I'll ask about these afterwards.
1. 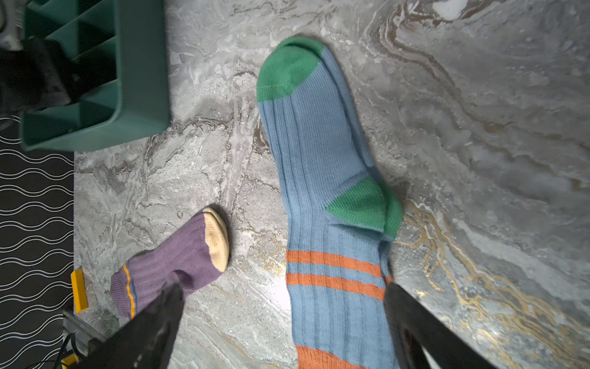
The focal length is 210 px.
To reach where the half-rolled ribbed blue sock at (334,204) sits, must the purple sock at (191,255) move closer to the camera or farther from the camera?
closer
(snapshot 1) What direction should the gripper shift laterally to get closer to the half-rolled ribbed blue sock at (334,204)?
right
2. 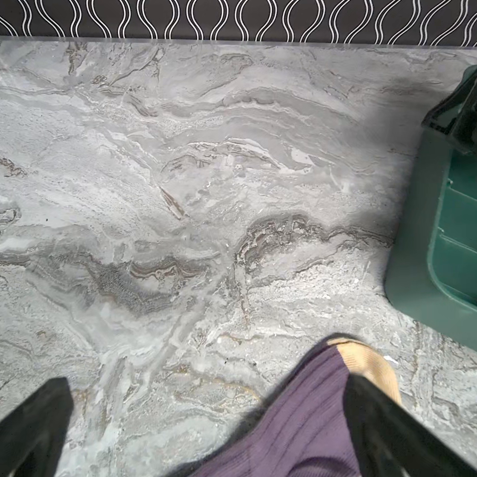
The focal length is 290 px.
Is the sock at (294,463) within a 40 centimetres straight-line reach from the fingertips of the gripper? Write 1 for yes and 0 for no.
1
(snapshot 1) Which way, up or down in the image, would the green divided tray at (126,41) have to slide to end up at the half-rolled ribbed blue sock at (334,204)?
down
